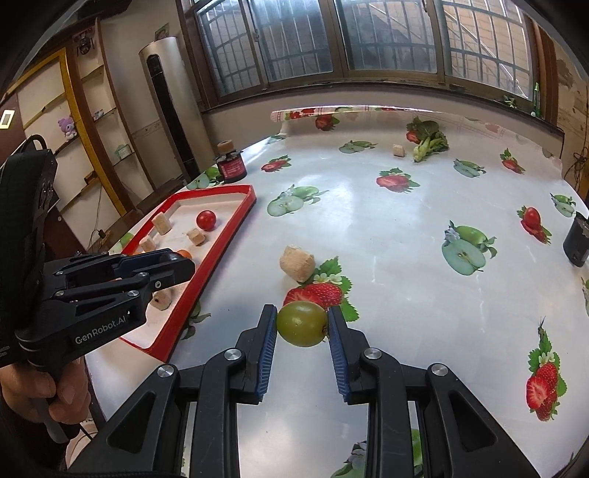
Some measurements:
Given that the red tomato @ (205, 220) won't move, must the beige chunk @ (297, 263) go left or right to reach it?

left

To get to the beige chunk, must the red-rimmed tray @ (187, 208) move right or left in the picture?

right

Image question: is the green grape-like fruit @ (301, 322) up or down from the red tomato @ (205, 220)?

down

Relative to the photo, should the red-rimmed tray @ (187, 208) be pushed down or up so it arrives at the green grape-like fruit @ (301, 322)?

down

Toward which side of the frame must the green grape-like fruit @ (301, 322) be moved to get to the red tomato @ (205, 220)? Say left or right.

left

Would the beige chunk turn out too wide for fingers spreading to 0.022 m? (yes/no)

Yes.

